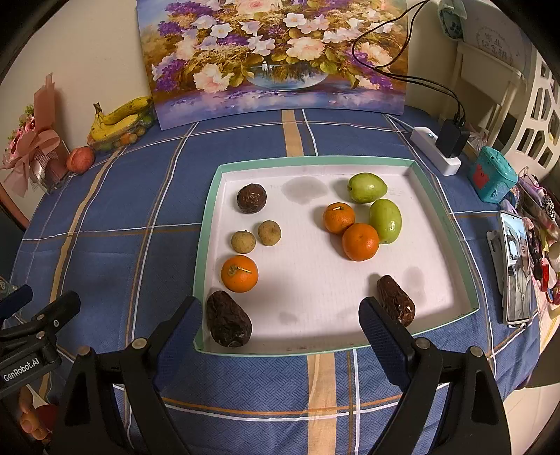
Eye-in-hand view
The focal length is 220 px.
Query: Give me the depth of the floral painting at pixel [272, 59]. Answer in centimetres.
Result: 32.3 centimetres
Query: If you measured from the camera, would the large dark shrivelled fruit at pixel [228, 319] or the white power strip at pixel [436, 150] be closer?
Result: The large dark shrivelled fruit
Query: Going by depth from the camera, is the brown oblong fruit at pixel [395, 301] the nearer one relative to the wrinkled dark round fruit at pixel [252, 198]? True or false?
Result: True
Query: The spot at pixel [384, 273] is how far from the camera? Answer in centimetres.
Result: 21.0 centimetres
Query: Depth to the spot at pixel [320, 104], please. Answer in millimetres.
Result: 398 millimetres
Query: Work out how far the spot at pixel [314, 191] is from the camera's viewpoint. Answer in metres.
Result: 0.274 metres
